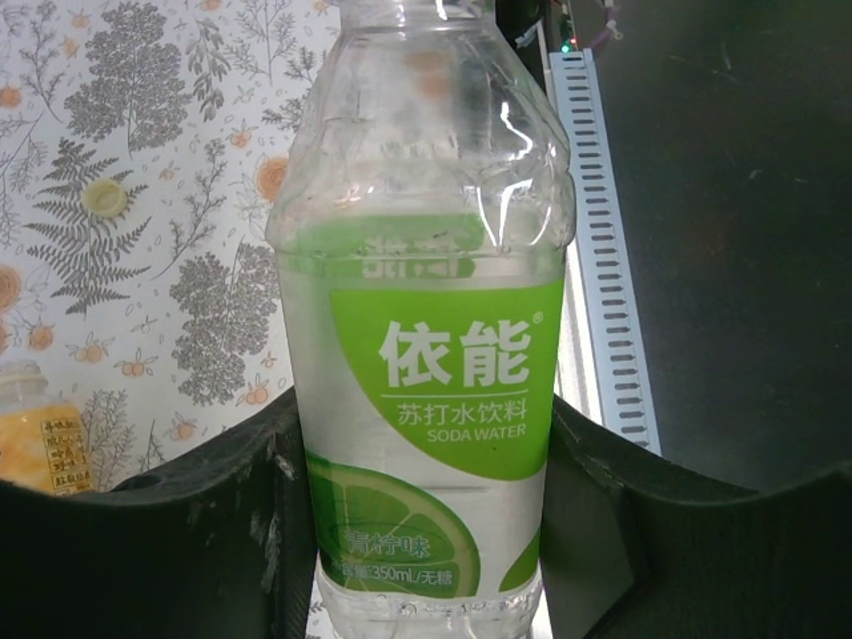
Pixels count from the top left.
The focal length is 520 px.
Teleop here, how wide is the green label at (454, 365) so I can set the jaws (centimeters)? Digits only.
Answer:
3.5
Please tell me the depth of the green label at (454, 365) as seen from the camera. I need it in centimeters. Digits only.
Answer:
8.9
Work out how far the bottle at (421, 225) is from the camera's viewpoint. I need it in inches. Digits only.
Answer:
3.2
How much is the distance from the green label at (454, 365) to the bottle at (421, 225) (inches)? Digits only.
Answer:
1.0
